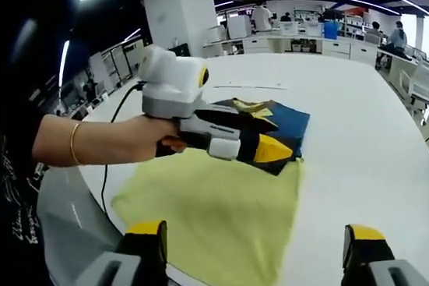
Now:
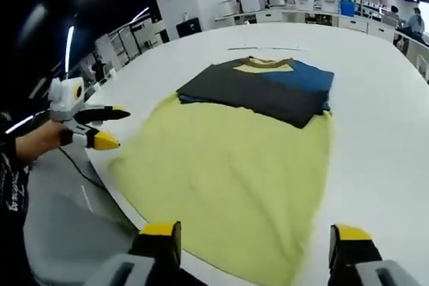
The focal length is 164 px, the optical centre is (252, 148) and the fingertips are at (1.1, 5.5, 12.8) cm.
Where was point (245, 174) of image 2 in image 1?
[228, 213]
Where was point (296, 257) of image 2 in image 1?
[271, 276]
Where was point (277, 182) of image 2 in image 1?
[254, 220]
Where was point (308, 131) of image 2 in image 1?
[282, 177]
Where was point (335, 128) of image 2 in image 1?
[306, 172]
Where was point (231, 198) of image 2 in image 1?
[216, 231]
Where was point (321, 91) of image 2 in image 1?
[295, 138]
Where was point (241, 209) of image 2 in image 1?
[225, 239]
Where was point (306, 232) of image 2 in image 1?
[279, 257]
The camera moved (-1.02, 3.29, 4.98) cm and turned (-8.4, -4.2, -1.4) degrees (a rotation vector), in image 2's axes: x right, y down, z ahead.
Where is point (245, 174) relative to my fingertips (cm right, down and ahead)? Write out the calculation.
In image 1: (228, 213)
Lens distortion: too large to triangulate
Depth by eye: about 18.9 cm
Right of the camera = (x - centre x) * depth / focal length = (245 - 252) * 18.9 / 164 = -0.8 cm
Down from the camera = (y - centre y) * depth / focal length = (174 - 148) * 18.9 / 164 = 3.0 cm
Offset = (right, down, depth) - fingertips = (-0.8, 3.0, 18.9) - (1.1, 5.5, 12.8) = (-1.9, -2.5, 6.1) cm
Would the fingertips close on that exact spot? no
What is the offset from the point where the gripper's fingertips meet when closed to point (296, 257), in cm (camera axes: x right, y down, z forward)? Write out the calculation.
In image 1: (271, 276)
Lens distortion: too large to triangulate
Depth by eye: about 12.3 cm
Right of the camera: about 4.1 cm
Down from the camera: about 10.1 cm
Offset = (right, down, depth) - fingertips = (4.1, 10.1, 12.3) - (1.1, 5.5, 12.8) = (3.0, 4.6, -0.5) cm
Would the fingertips close on that exact spot? no
